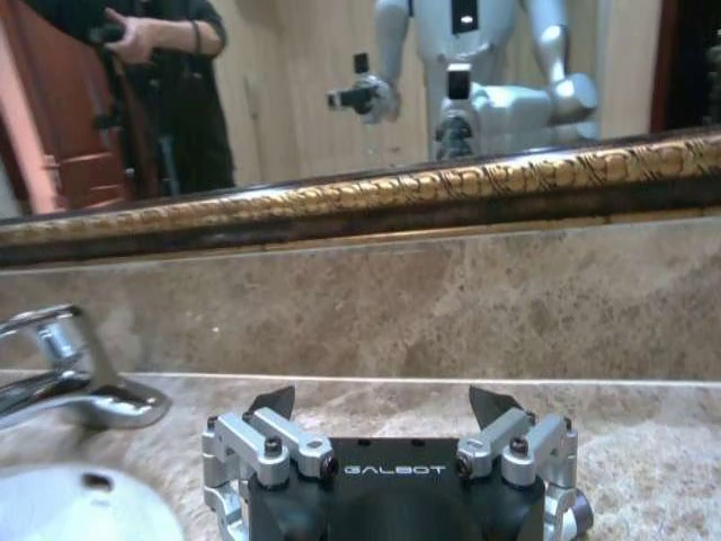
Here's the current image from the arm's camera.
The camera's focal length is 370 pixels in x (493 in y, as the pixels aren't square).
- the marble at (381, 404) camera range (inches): 15.5
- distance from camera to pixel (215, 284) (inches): 17.5
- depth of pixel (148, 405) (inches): 17.0
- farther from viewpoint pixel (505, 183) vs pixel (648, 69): pixel (648, 69)
